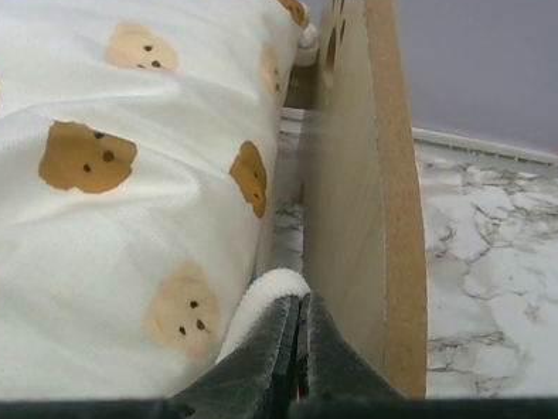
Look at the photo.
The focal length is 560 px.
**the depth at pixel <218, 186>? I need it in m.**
0.233 m

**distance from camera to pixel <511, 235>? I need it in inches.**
19.3 in

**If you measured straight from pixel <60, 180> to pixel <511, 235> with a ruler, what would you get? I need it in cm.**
40.1 cm

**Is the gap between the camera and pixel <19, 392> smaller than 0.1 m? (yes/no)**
No

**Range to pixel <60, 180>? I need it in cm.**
22.3 cm

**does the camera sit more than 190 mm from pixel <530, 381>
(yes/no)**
Yes

